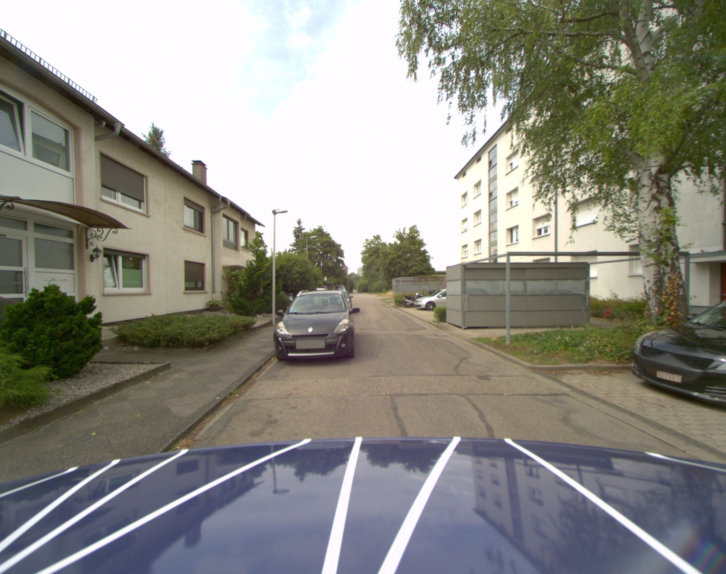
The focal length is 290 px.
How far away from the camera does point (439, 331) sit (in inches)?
425

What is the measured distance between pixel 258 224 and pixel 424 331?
15027mm

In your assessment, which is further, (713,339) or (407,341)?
(407,341)

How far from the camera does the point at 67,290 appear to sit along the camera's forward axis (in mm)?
6800

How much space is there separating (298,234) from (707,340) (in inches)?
1864

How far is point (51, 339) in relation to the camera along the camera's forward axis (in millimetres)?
3797

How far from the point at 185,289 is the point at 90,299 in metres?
5.65

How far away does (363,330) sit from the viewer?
1125 cm

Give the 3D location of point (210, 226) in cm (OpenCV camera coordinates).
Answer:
(-774, -306, 1471)

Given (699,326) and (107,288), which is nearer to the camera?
(699,326)

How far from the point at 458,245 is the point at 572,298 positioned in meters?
23.9

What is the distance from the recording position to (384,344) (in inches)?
333

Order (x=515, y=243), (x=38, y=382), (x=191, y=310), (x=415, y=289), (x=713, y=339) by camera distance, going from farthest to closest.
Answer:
(x=415, y=289), (x=515, y=243), (x=191, y=310), (x=713, y=339), (x=38, y=382)

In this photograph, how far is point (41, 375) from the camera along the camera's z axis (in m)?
3.62

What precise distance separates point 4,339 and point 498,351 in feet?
28.4

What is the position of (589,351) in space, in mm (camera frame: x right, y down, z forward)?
(4624, 1318, 5952)

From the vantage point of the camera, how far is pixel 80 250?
22.9 feet

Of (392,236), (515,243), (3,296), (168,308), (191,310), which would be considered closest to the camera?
(3,296)

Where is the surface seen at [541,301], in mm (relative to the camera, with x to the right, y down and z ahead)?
(6151, 523, 10058)

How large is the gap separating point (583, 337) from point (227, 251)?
1566 centimetres

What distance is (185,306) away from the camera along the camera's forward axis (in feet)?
41.0

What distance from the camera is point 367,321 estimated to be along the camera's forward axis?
1410 centimetres

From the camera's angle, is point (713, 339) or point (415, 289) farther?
point (415, 289)
